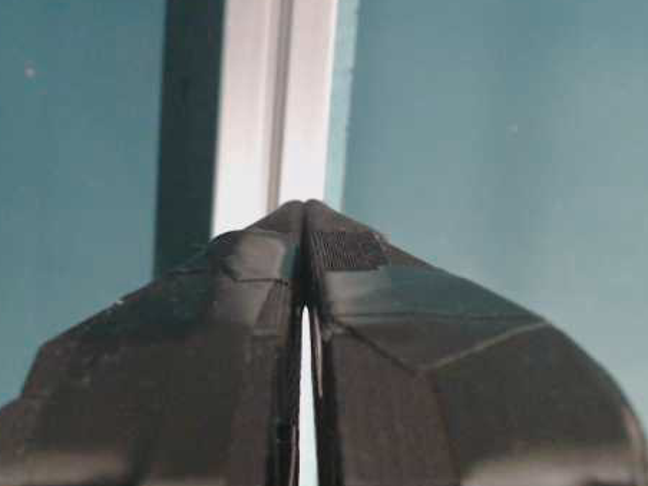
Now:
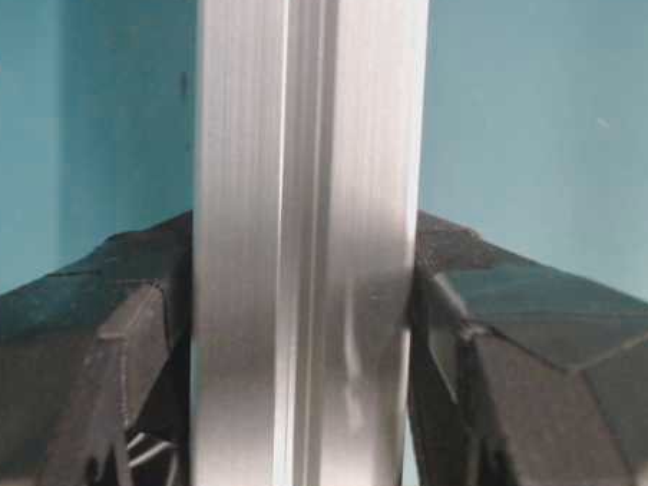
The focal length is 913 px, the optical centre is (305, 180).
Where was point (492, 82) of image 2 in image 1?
[426, 126]
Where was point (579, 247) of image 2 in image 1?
[494, 258]
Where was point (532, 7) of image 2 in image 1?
[457, 69]
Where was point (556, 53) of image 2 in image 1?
[476, 105]
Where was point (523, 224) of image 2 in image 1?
[450, 239]
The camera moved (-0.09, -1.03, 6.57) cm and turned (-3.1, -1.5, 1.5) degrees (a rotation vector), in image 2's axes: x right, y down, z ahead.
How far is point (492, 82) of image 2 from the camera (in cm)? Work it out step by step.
In image 1: (426, 126)
Lens distortion: small
Corrected for the turn = (426, 126) rotated by (3.1, 1.5, -1.5) degrees = (449, 72)
Shift in x = 449 - 492 = -43 px
Pixels from centre = 449 - 305 = 144 px
Depth = (focal length * move right - pixels from centre * move ahead) / shift = (913 * (-0.09) - 144 * 6.57) / (-43) = (-82.17 - 946.08) / (-43) = -1028.25 / (-43) = 23.9 cm
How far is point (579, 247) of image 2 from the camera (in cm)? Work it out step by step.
In image 1: (494, 258)
Lens distortion: small
Corrected for the turn = (494, 258) rotated by (3.1, 1.5, -1.5) degrees = (520, 203)
Shift in x = 520 - 579 = -59 px
Pixels from centre = 520 - 305 = 215 px
Depth = (focal length * move right - pixels from centre * move ahead) / shift = (913 * (-0.09) - 215 * 6.57) / (-59) = (-82.17 - 1412.55) / (-59) = -1494.72 / (-59) = 25.3 cm
